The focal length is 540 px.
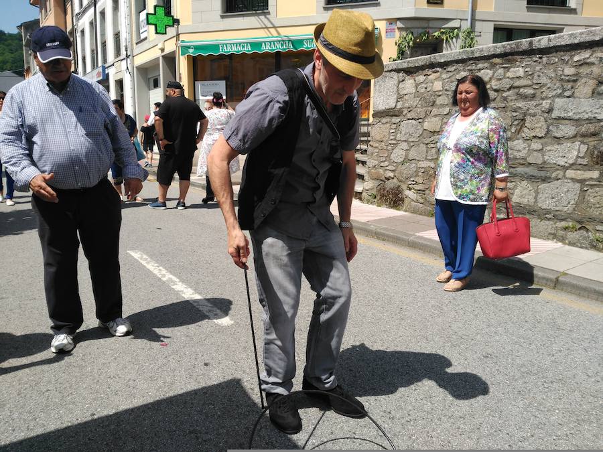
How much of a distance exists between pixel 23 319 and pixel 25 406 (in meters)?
1.42

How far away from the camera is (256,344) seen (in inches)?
142

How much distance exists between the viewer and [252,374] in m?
3.18

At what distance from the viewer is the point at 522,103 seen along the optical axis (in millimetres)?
6613

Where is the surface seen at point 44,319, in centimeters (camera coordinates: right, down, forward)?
(-194, 71, 407)

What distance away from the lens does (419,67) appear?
8086 mm

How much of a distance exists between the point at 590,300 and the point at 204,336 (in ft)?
11.0

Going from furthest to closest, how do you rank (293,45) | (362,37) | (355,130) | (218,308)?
(293,45) > (218,308) > (355,130) > (362,37)

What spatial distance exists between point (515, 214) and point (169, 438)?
218 inches

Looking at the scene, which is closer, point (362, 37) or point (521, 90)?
point (362, 37)

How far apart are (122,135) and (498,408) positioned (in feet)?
9.53

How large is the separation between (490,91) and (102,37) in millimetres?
27289

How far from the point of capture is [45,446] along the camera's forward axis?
8.11 feet

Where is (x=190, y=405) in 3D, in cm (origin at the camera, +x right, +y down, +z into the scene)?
(-58, 94, 282)

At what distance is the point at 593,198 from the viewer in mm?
5977

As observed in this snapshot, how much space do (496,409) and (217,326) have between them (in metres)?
1.98

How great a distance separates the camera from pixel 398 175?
8.64m

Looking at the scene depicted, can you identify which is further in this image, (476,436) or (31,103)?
(31,103)

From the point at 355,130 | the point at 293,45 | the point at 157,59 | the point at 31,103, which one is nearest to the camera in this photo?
the point at 355,130

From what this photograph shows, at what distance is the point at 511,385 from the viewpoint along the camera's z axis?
3.10m

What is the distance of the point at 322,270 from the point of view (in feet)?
8.87

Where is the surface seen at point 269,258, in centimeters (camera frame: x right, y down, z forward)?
(-15, 15, 256)
